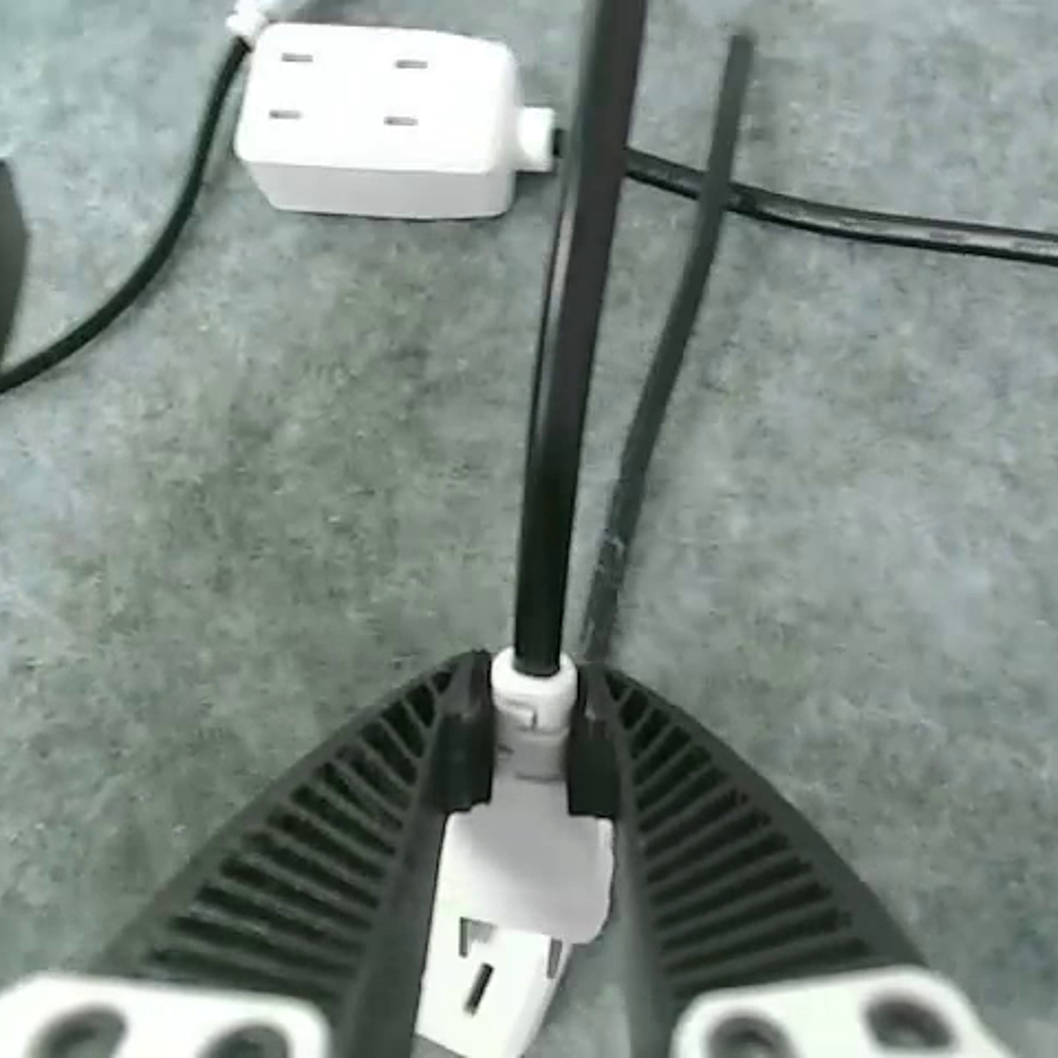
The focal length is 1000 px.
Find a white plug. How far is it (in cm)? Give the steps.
Location: (369, 122)
Edges: (240, 113), (552, 133)
Apparent span = √((552 − 240)² + (133 − 113)²) = 313 px
Physical span ≈ 6.1 cm
Distance from the camera = focal length × physical span / apparent span = 1000 × 6.1 / 313 = 19.5 cm
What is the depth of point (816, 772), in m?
0.168
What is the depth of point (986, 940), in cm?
15.8
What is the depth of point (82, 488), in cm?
20.3
